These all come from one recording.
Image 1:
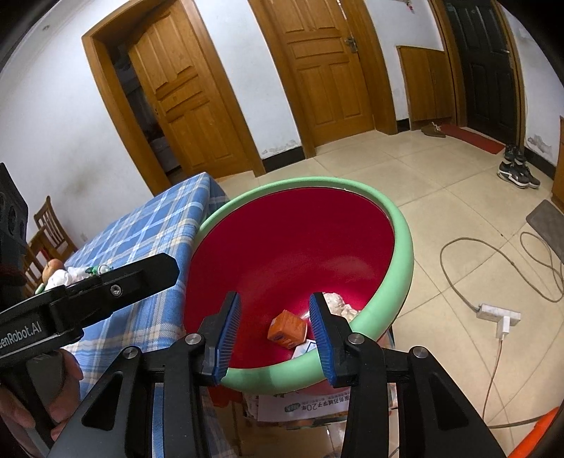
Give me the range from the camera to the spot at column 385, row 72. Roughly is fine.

130 centimetres.

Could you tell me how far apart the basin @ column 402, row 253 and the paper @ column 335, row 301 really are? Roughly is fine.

24 centimetres.

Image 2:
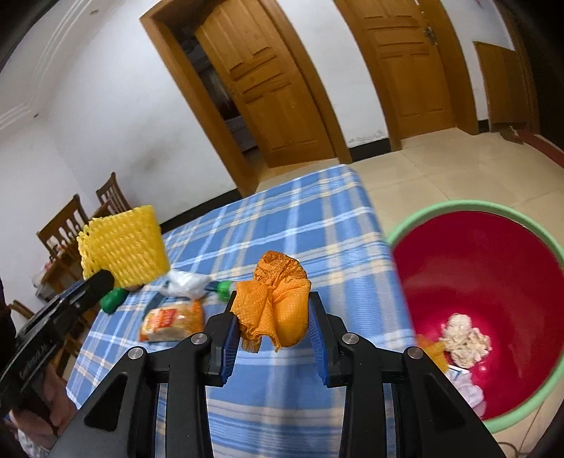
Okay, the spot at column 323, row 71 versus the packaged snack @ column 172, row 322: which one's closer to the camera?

The packaged snack @ column 172, row 322.

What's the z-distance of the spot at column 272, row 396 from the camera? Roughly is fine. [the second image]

12 centimetres.

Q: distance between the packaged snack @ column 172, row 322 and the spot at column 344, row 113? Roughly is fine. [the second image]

163 centimetres.

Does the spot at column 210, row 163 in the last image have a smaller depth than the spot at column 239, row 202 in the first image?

No.

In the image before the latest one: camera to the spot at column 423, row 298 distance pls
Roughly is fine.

59 centimetres.

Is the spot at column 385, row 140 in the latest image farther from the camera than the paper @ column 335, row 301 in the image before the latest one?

Yes.

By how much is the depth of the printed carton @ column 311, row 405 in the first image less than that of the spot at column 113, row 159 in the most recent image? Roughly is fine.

139 centimetres.

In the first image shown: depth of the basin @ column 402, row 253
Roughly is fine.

12 centimetres.

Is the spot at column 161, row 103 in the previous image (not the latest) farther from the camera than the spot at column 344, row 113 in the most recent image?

Yes.

